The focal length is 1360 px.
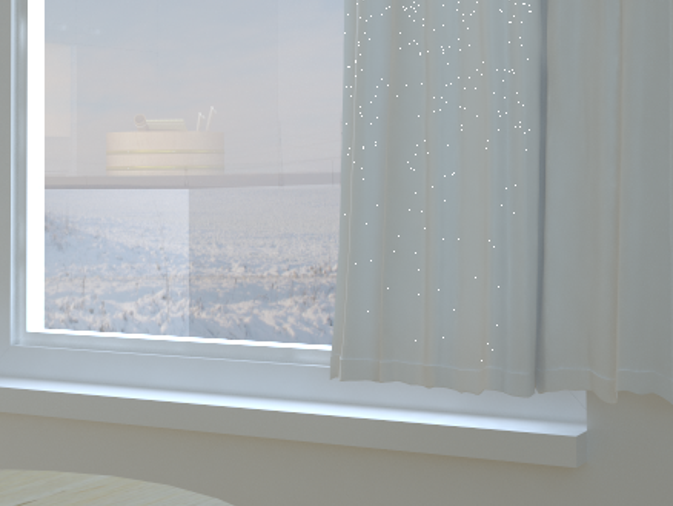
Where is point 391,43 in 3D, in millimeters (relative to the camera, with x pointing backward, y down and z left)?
(-2293, -355, -92)

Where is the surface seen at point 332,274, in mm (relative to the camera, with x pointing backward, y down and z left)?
(-2547, 38, 6)

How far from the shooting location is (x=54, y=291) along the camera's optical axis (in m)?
2.89

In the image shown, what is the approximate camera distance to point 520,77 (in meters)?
2.11

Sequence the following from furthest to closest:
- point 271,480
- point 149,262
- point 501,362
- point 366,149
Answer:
point 149,262
point 271,480
point 366,149
point 501,362

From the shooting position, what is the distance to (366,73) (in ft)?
7.48

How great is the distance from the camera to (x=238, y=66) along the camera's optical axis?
2627 mm

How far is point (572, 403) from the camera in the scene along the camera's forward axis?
2.29 metres

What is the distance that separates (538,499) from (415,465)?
0.23 m

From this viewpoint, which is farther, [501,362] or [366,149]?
[366,149]

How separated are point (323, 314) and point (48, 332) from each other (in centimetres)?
66

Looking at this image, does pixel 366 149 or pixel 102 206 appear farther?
pixel 102 206

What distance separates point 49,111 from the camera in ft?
9.42

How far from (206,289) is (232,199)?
0.19m

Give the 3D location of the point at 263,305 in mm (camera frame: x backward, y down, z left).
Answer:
(-2630, 97, 138)

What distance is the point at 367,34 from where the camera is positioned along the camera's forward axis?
2.28 m

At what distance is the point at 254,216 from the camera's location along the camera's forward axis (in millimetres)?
2627

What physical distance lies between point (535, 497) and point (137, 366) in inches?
34.6

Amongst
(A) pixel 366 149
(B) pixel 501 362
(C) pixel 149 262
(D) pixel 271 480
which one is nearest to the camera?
(B) pixel 501 362

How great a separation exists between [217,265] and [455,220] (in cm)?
65

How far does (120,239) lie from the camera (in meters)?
2.79

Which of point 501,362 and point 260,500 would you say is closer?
point 501,362

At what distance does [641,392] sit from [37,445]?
1.31 meters
